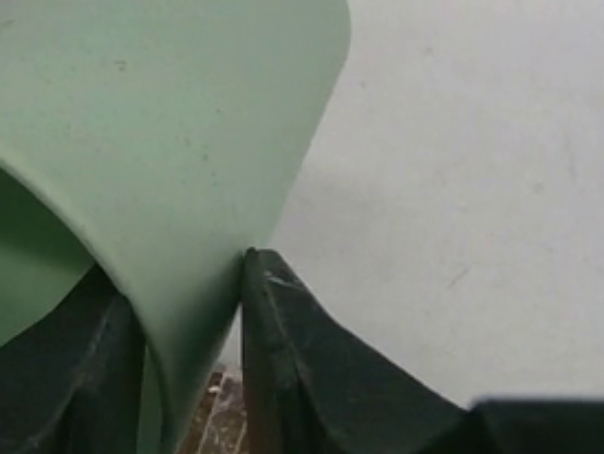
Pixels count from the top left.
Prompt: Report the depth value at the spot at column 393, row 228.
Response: 421mm

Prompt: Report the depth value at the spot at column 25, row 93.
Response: 115mm

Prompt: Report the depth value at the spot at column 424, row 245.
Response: 423mm

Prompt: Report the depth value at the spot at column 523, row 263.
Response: 431mm

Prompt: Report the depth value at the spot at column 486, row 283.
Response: 426mm

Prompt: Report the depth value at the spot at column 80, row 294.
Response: 115mm

